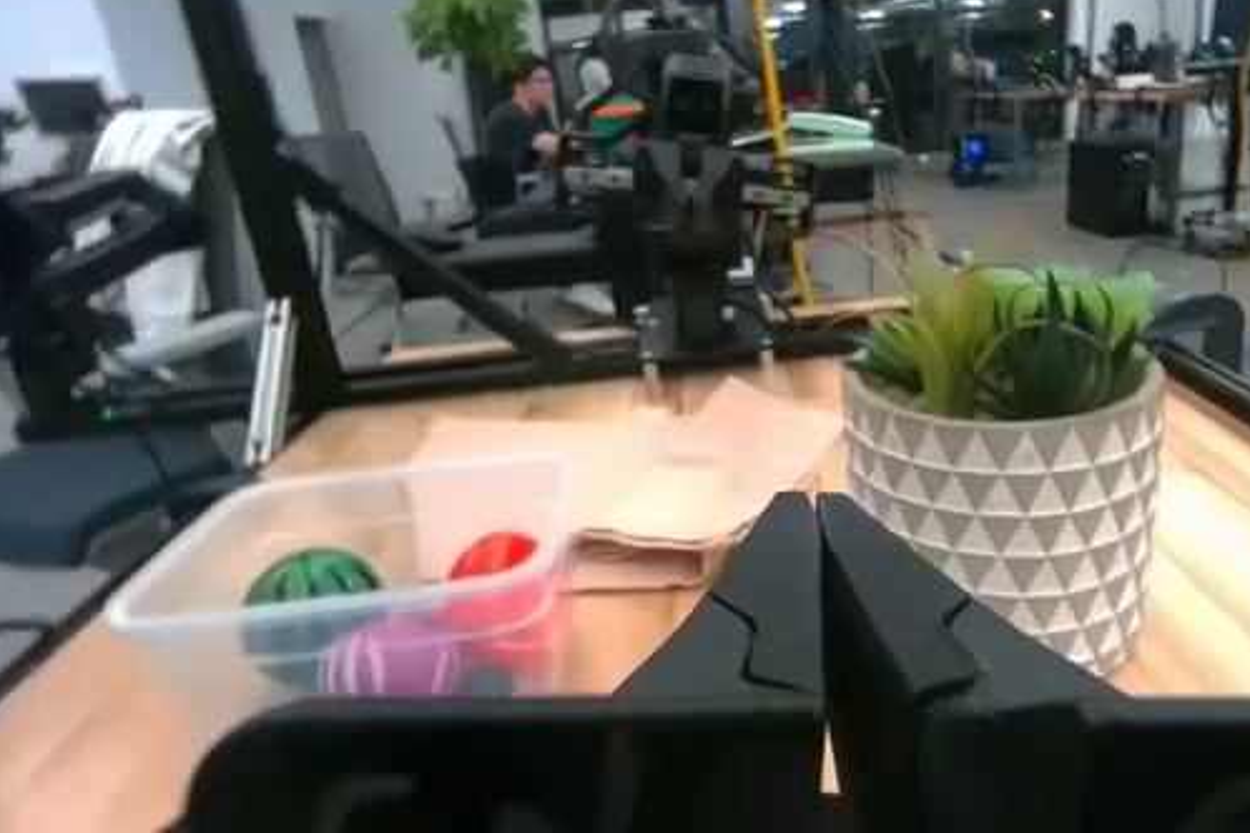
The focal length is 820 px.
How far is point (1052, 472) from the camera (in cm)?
29.6
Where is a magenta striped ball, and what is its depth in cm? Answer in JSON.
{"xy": [392, 658], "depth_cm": 30.7}
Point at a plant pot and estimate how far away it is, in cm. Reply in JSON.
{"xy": [1017, 503], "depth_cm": 30.1}
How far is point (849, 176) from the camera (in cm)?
111.3
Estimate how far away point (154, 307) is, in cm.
148.0
